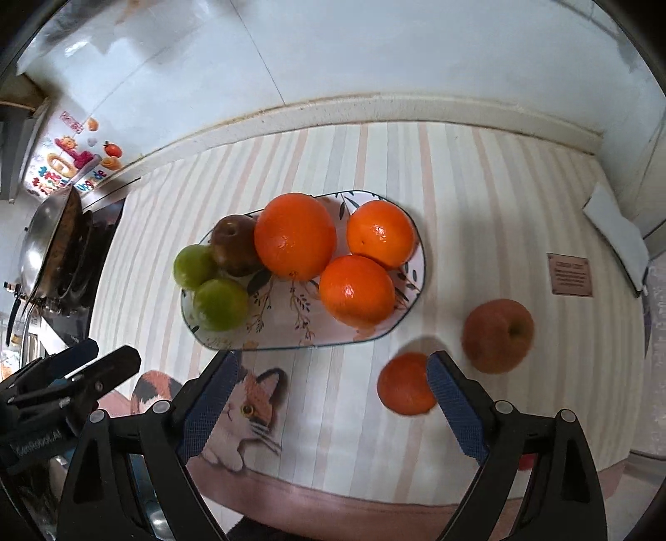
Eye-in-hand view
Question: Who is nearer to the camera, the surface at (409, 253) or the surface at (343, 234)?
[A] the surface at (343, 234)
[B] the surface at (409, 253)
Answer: B

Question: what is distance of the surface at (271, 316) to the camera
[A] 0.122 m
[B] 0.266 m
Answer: B

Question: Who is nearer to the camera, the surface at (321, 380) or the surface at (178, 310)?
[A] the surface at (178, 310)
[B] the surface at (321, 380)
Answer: B

